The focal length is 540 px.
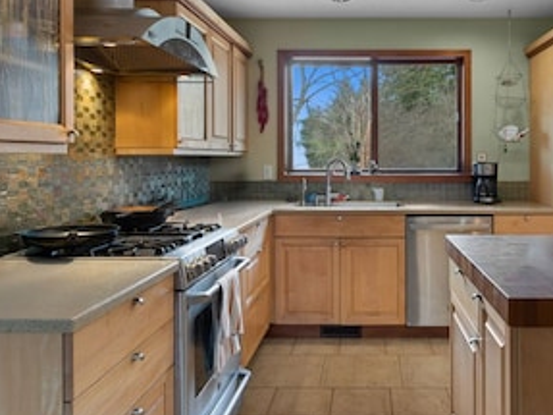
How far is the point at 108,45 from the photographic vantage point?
2262 millimetres

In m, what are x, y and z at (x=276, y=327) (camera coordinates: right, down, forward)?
(0.03, 0.84, 4.05)

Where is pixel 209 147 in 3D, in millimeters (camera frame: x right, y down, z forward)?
(-406, -395, 3477)

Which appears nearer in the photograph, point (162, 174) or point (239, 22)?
point (162, 174)

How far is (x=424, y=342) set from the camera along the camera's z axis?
149 inches

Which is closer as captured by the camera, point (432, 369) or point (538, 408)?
point (538, 408)

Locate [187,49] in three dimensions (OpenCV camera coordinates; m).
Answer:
(-0.39, -0.73, 2.44)

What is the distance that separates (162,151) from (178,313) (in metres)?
1.19

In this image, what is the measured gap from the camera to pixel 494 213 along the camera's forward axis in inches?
144

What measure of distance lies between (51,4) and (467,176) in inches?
137

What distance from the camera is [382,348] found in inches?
147

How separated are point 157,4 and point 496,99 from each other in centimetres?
288

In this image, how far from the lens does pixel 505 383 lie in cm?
142

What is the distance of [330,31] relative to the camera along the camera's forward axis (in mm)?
4356

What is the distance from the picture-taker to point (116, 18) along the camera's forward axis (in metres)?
2.12

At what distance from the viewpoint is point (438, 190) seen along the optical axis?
437 cm

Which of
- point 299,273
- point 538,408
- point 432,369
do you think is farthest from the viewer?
point 299,273

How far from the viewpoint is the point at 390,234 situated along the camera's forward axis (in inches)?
149

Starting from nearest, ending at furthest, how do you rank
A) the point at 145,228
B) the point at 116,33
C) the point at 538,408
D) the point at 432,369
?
the point at 538,408, the point at 116,33, the point at 145,228, the point at 432,369

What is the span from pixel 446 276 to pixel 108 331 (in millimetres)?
2728

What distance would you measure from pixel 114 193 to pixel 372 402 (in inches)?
69.8

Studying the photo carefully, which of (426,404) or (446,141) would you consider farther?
(446,141)

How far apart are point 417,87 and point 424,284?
1.67m
